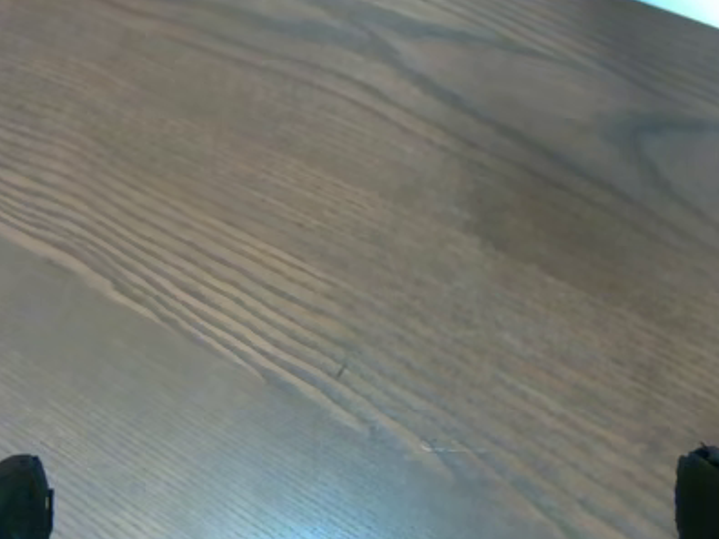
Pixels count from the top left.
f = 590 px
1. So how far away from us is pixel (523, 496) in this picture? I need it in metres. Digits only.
0.346
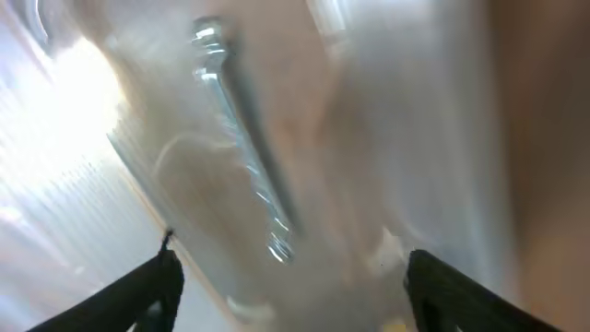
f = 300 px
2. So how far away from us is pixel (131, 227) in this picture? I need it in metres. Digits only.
0.225
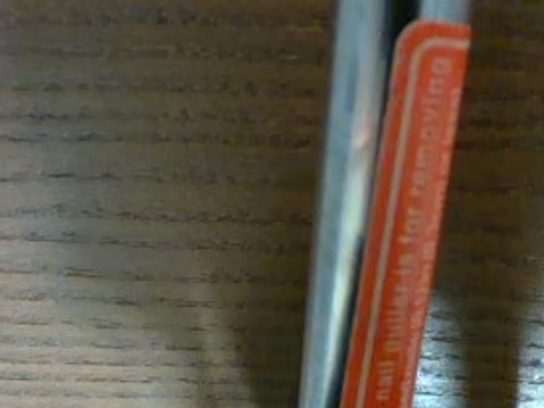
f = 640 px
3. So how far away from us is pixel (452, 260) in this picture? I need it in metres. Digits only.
0.077
